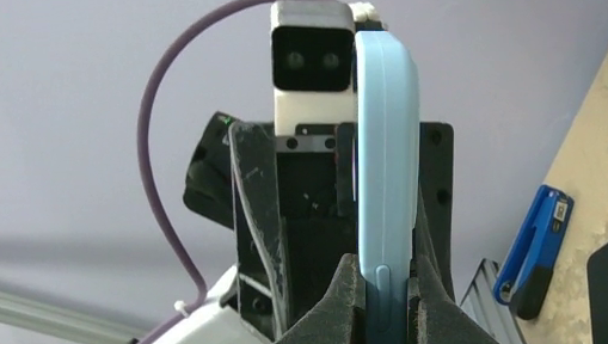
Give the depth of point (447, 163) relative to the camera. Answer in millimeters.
Somewhere near 258 millimeters.
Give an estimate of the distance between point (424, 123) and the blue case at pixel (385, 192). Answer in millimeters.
163 millimeters
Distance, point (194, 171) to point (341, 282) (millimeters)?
I get 248 millimeters.
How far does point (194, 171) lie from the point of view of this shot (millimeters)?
It's 350 millimeters away.
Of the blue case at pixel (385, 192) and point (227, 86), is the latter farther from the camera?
Yep.
